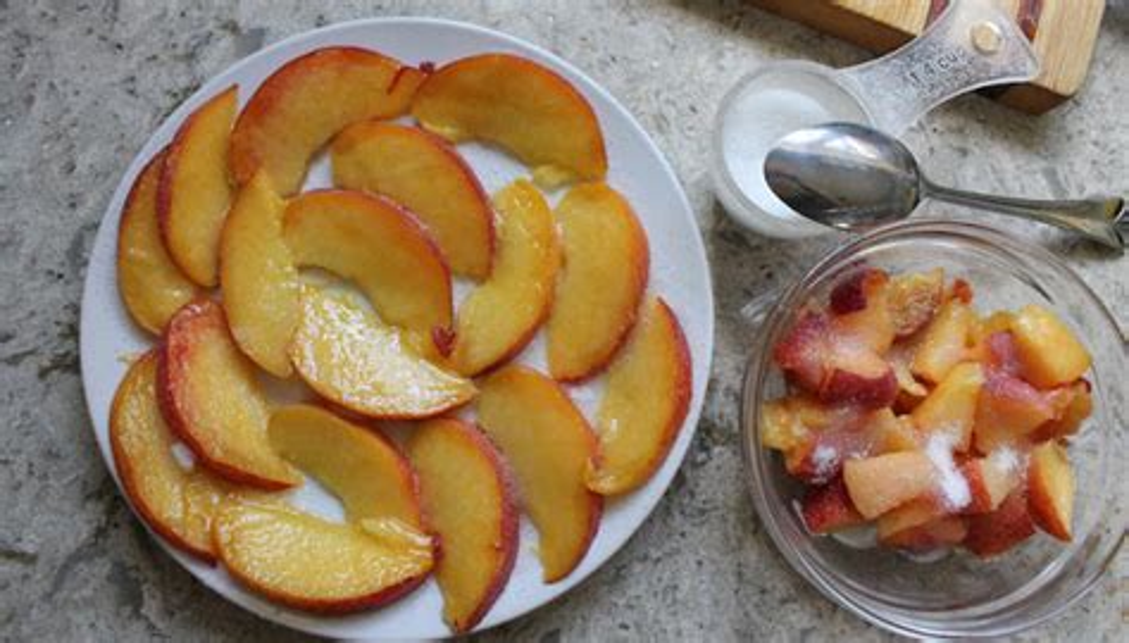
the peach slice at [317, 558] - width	2.9 centimeters.
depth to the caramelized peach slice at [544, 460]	61.4 centimeters.
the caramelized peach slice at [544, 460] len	6.7 centimeters.
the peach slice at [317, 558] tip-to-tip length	6.9 centimeters.
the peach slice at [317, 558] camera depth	60.8 centimeters.
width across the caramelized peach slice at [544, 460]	2.7 centimeters.
